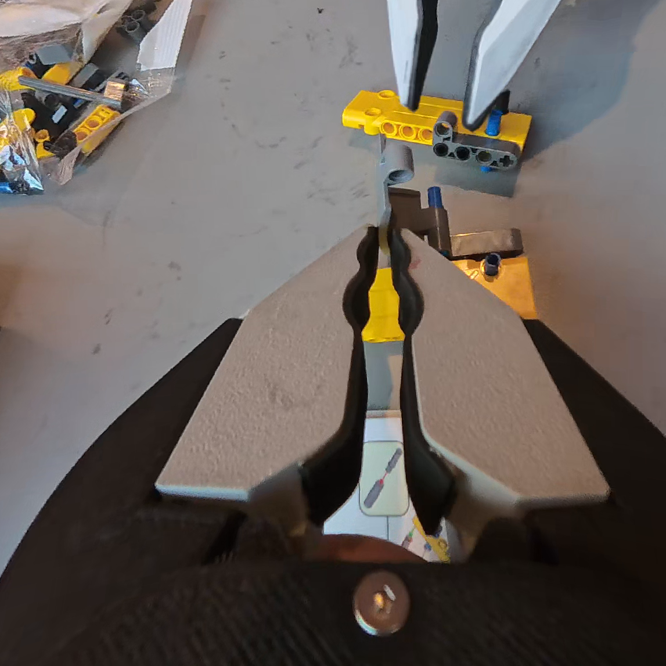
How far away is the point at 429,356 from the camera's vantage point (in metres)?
0.086

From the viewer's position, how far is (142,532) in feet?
0.220

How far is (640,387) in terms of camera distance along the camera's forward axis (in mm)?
142

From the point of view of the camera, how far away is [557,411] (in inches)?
2.91

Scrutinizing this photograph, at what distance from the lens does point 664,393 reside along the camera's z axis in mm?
140

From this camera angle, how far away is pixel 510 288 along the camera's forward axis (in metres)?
0.145

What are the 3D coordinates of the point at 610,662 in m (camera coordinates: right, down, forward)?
(0.028, 0.032, 0.047)

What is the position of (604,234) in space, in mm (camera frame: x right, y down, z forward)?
(100, -36, 156)

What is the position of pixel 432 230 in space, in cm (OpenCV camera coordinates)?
(3.5, -3.5, 14.9)

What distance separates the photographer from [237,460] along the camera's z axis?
0.073 meters

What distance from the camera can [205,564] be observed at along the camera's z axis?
0.063m

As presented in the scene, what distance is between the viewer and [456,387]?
0.080m
